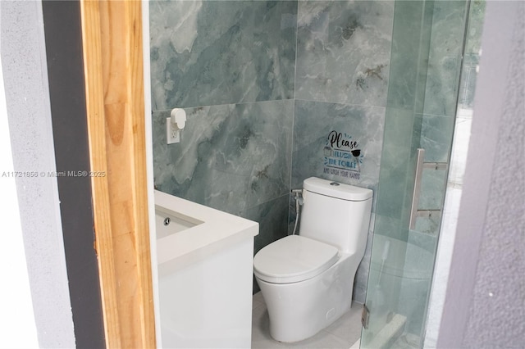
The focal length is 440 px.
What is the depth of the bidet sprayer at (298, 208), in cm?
275.0
